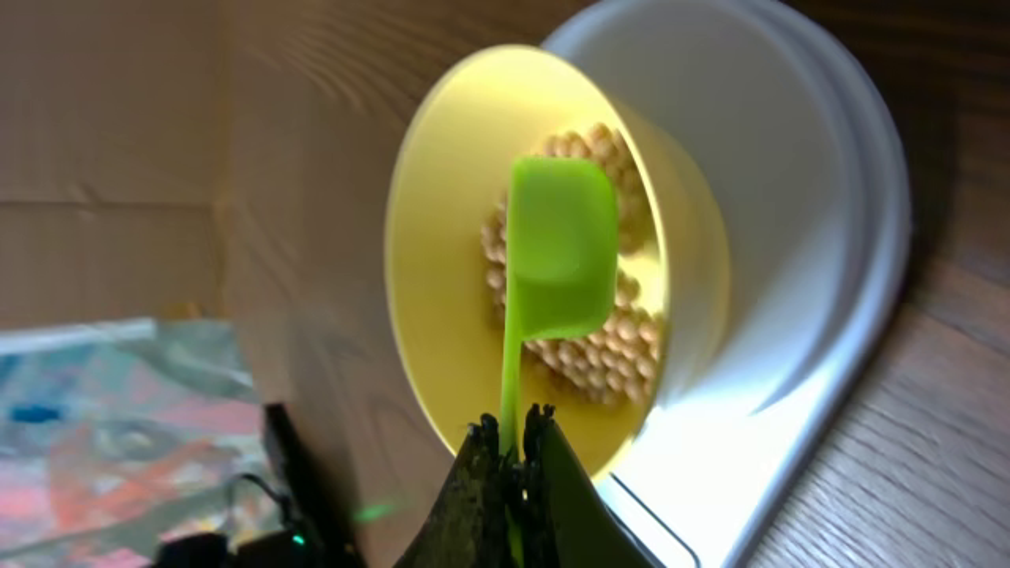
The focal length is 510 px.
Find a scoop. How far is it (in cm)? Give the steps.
Pixel: (562, 202)
Opposite edges: (506, 304), (611, 308)
Size in pixels = √((611 − 506)² + (308 − 304)²) = 105 px
True size ≈ 2.3 cm
Depth = focal length × true size / size in pixels = 510 × 2.3 / 105 = 11.2 cm
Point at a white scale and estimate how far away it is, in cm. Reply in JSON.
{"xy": [723, 68], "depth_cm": 13.0}
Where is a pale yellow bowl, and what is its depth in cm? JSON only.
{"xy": [513, 97], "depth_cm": 15.0}
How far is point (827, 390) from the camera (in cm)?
13.1
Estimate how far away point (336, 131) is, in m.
0.428
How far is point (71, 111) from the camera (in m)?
0.663
